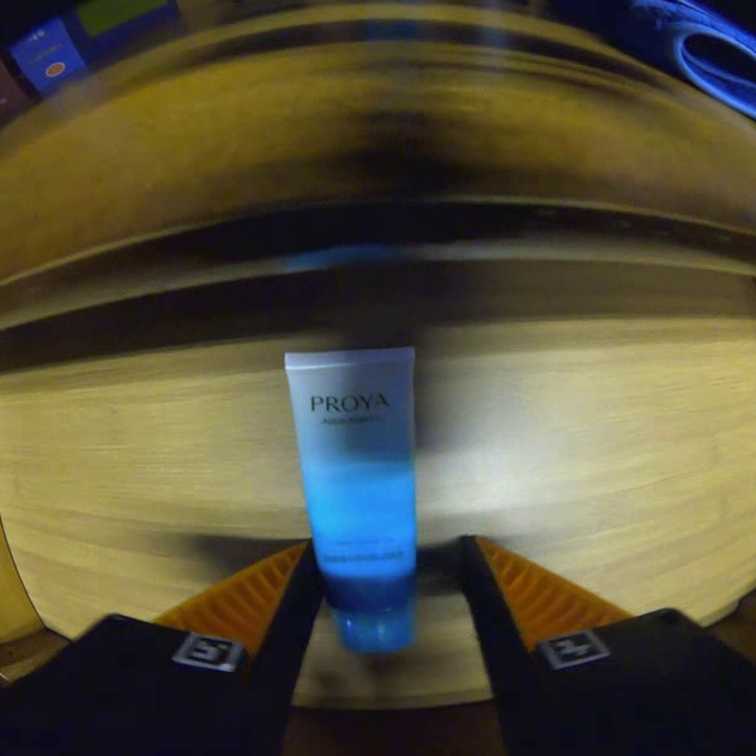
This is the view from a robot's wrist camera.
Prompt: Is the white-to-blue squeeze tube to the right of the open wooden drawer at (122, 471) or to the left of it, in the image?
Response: right

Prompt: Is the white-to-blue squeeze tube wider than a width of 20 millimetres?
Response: yes

